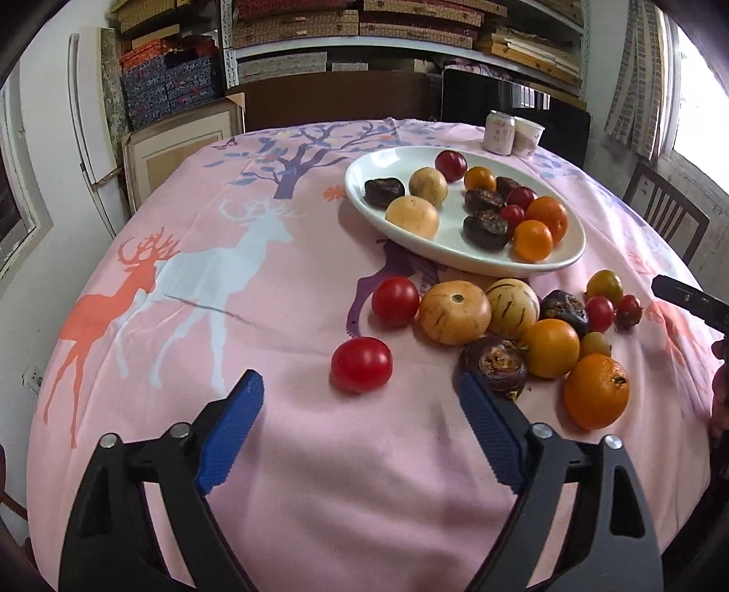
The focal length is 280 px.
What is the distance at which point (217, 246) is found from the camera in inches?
8.84

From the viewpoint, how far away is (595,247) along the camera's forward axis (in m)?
0.246

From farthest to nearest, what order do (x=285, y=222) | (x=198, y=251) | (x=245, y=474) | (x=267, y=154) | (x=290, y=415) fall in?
(x=267, y=154), (x=285, y=222), (x=198, y=251), (x=290, y=415), (x=245, y=474)

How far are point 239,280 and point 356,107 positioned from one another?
3.795ft

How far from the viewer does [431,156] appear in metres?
0.334

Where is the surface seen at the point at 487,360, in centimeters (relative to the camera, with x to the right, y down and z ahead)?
(6.6, 3.2, 13.4)

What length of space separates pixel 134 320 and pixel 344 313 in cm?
16.5

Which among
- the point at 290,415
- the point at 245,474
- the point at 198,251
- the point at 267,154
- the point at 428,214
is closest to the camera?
the point at 245,474

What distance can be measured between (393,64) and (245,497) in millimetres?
1484

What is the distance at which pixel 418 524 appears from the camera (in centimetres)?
9.2

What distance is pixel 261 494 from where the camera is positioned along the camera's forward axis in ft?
0.329

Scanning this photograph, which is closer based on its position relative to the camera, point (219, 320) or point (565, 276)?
point (219, 320)

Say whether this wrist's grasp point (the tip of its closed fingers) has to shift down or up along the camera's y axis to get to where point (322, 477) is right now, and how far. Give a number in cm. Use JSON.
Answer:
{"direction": "down", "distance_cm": 4.6}

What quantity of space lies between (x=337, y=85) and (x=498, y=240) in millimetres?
1149

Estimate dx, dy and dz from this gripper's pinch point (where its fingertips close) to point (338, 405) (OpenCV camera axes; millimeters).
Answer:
(-11, 20, 6)

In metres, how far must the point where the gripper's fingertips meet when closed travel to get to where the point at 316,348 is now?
0.041

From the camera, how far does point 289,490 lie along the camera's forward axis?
103 mm

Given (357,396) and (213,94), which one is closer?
(357,396)

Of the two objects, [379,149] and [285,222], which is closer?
[285,222]

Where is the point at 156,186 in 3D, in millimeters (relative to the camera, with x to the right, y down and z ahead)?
(-946, -526, 964)

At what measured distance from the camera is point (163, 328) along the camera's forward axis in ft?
0.527

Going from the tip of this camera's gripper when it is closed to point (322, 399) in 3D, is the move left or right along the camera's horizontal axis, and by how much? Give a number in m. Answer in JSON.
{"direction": "left", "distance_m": 0.019}

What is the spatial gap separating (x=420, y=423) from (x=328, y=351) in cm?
6.6

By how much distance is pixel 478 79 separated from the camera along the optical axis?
34.23 inches

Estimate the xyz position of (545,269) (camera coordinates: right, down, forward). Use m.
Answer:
(0.130, -0.022, 0.166)

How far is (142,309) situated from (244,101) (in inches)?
46.41

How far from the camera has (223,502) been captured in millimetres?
94
